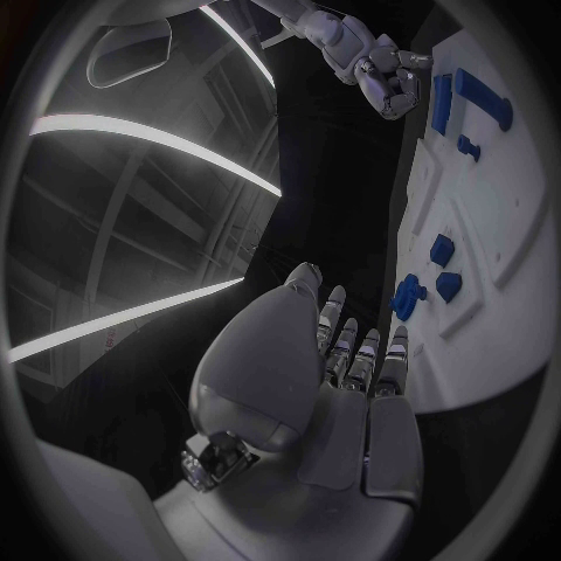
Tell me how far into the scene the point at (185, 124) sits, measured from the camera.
roughly 5.1 feet

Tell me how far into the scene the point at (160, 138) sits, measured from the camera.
roughly 3.0 feet

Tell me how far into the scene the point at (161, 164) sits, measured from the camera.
roughly 4.9 feet

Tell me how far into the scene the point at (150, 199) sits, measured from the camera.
roughly 4.8 feet

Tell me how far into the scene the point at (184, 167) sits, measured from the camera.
roughly 5.8 feet

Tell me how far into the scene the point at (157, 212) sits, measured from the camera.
roughly 5.2 feet

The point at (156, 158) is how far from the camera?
roughly 4.6 feet

